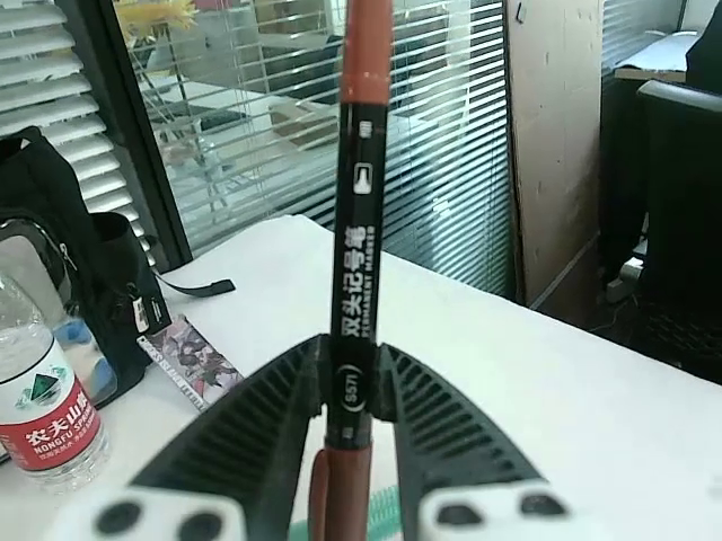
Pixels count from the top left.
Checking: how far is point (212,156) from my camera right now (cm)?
76.0 centimetres
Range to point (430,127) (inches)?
42.0 inches
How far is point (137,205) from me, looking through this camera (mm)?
671 millimetres
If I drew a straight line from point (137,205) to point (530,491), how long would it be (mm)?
690 millimetres
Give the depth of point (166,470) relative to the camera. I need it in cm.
8.3 centimetres
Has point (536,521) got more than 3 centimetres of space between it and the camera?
yes
